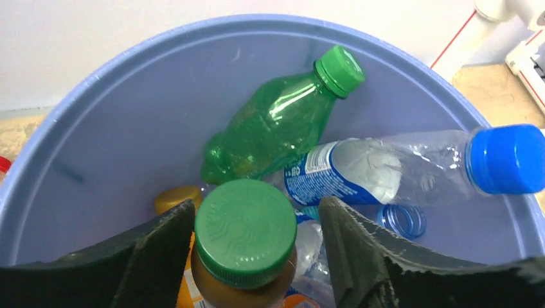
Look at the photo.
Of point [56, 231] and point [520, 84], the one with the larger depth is point [520, 84].
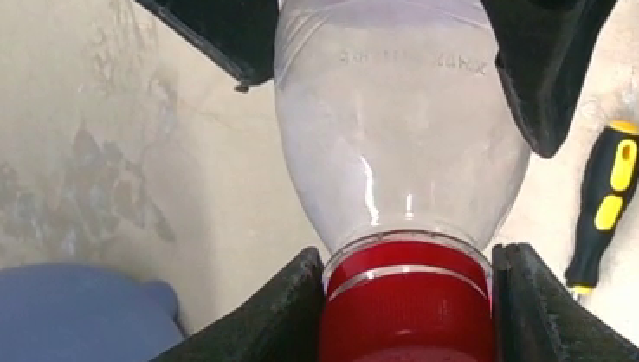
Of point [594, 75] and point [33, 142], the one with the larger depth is point [33, 142].
